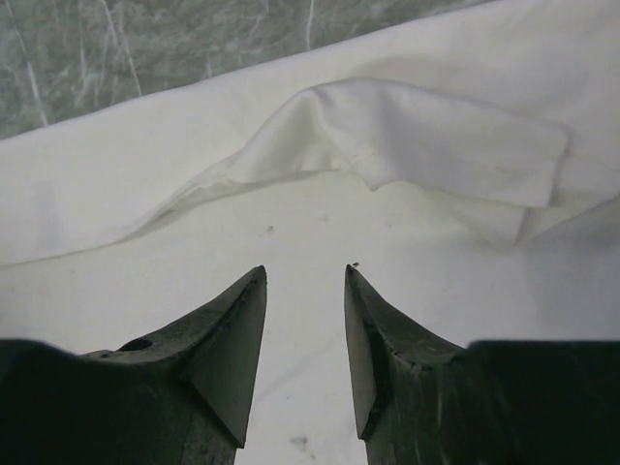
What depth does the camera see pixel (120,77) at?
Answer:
294 mm
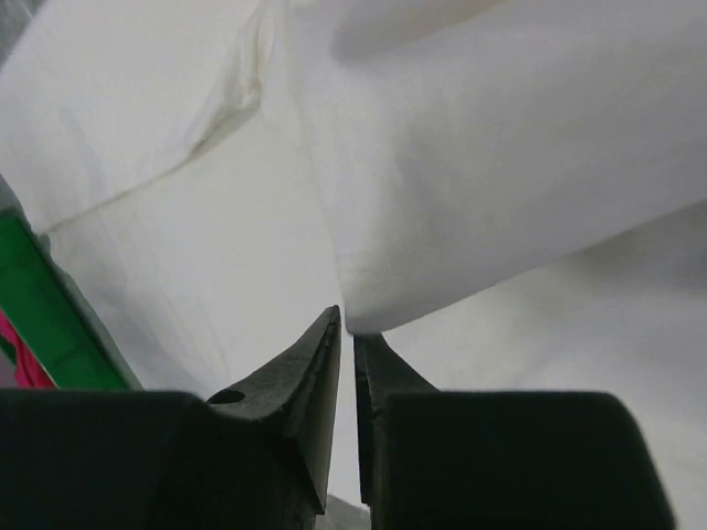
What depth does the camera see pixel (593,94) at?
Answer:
118 mm
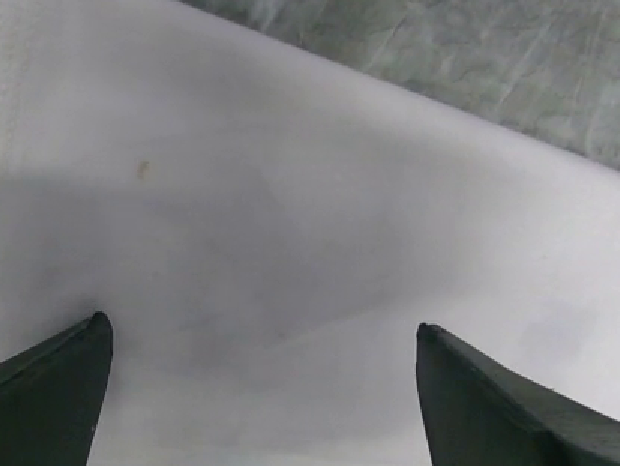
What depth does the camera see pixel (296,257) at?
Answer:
166 mm
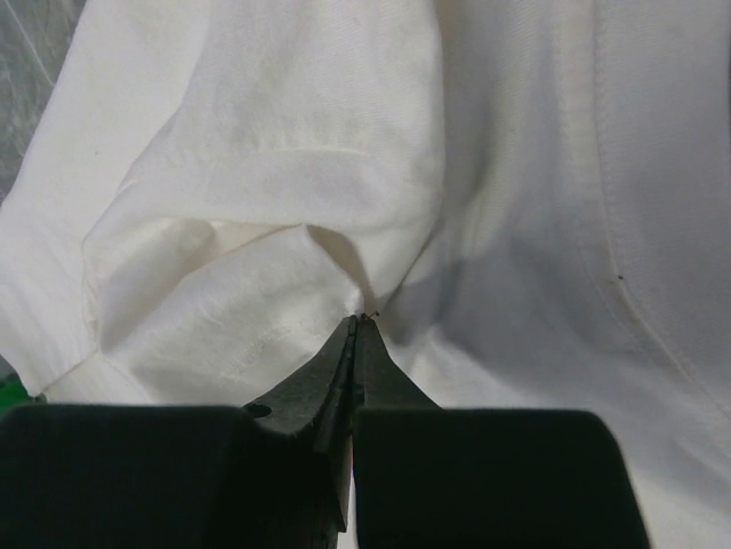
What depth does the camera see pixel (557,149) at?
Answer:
97 mm
